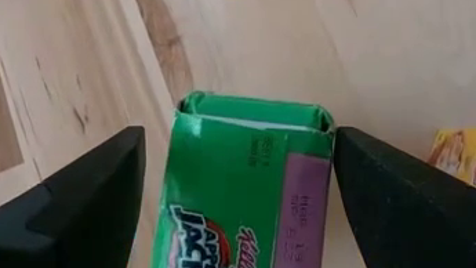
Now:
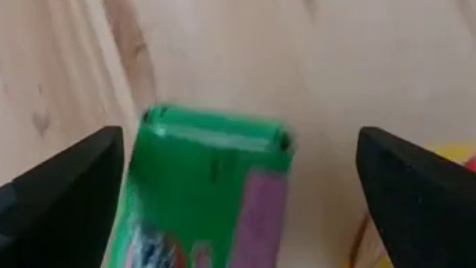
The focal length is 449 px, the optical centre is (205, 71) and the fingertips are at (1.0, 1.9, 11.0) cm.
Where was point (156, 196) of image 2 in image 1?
[198, 183]
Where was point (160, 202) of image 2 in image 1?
[203, 189]
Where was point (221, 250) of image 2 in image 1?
[266, 235]
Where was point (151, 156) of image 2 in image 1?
[189, 144]
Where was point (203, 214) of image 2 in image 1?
[246, 199]
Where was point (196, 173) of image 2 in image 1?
[236, 158]
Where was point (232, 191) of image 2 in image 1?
[273, 174]
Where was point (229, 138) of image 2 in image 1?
[267, 122]
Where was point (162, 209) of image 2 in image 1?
[204, 196]
